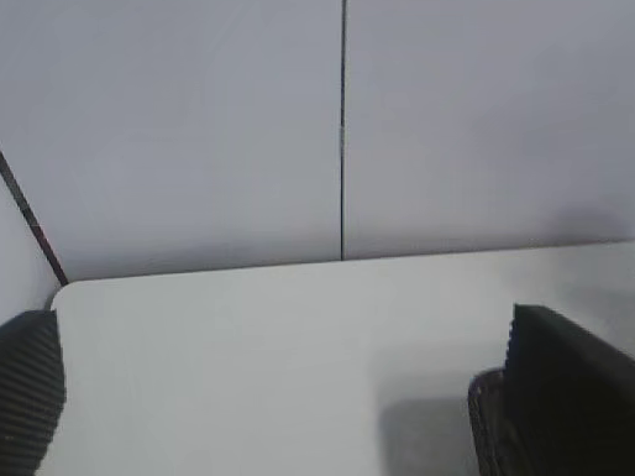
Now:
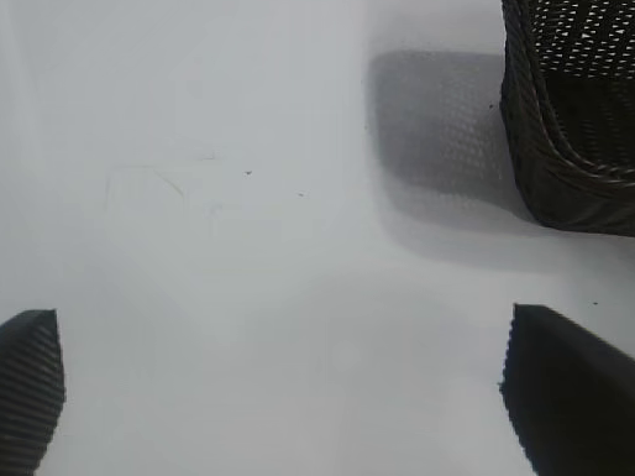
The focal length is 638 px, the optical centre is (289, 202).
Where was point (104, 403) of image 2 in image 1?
out of view
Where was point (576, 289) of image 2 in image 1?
hidden
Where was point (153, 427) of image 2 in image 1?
out of view
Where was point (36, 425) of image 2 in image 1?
on the gripper
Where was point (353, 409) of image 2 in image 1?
out of view
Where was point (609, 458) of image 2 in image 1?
on the gripper
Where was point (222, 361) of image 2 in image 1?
out of view
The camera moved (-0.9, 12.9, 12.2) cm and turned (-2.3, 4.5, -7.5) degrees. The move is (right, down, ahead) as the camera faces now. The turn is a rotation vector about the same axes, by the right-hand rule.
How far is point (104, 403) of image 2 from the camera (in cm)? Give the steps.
In image 1: out of view, so can't triangulate
Depth ~ 35.8 cm
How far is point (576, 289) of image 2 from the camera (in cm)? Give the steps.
In image 1: hidden, so can't triangulate
Depth ~ 41.1 cm
